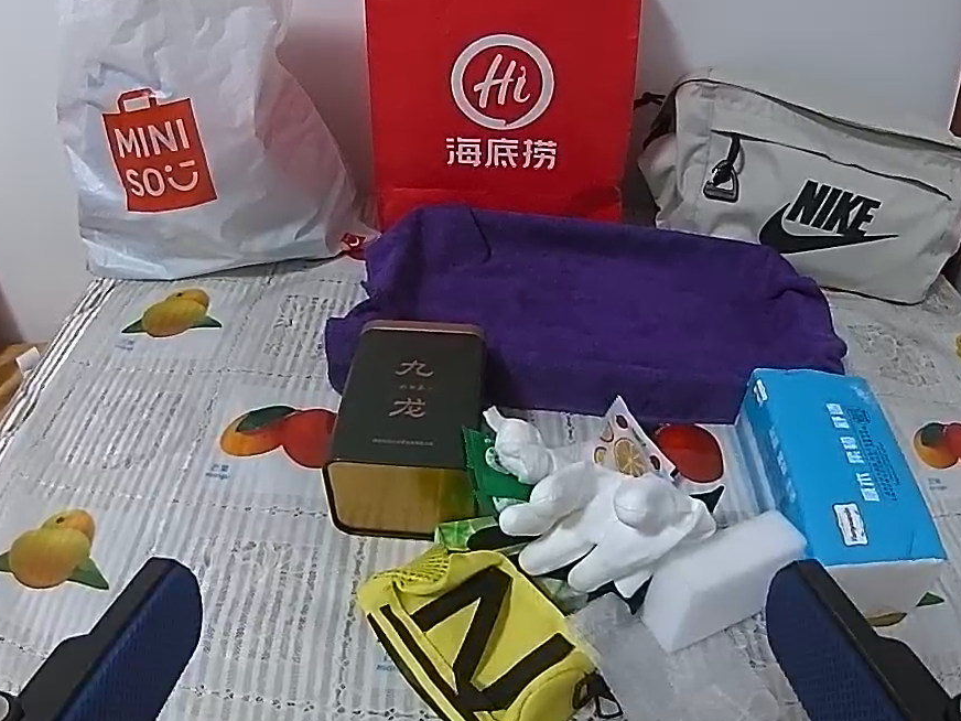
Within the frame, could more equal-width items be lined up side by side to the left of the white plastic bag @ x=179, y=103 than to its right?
no
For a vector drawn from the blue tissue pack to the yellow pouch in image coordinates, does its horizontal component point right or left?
left
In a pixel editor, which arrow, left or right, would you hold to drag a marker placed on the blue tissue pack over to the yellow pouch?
left
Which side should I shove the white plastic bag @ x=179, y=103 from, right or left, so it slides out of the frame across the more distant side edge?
left
